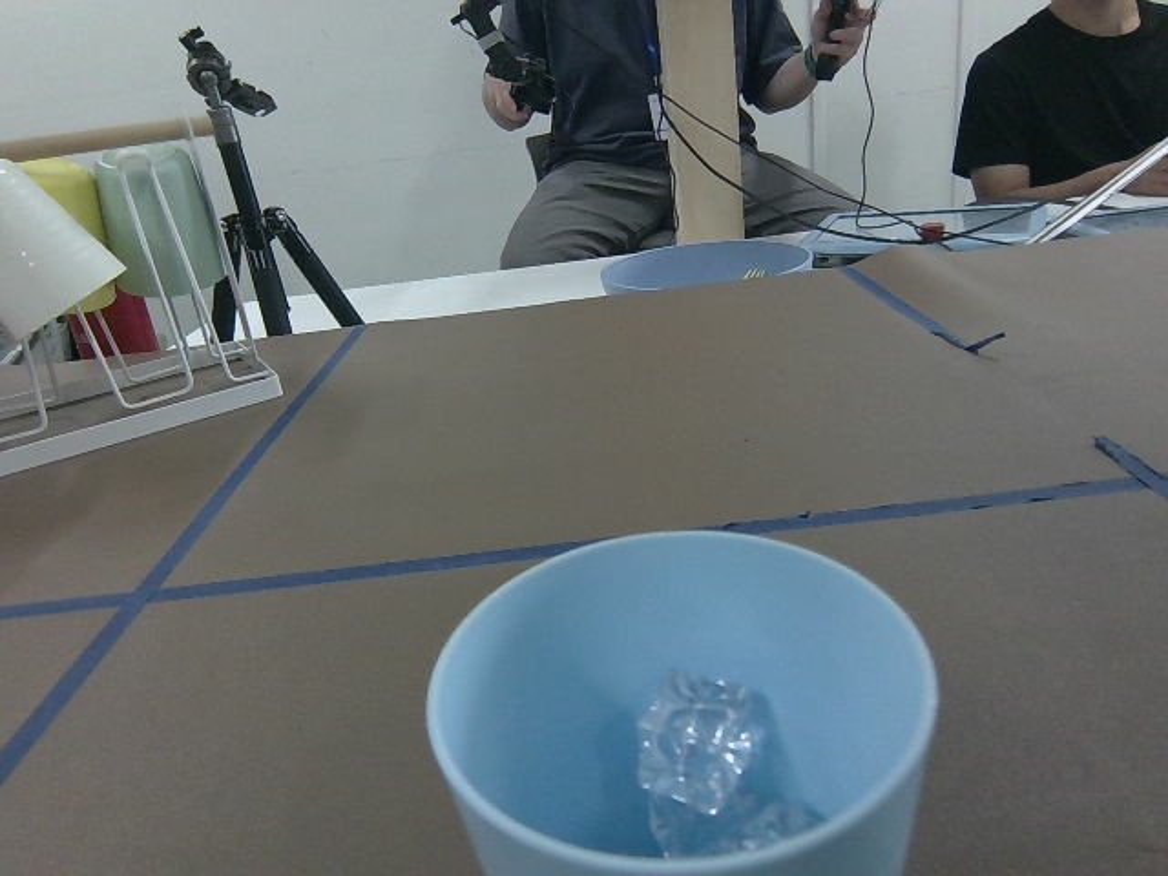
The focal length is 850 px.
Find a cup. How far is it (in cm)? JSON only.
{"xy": [548, 732], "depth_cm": 15.7}
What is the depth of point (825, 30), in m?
1.351
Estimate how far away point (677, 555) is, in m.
0.163
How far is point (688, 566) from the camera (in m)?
0.164
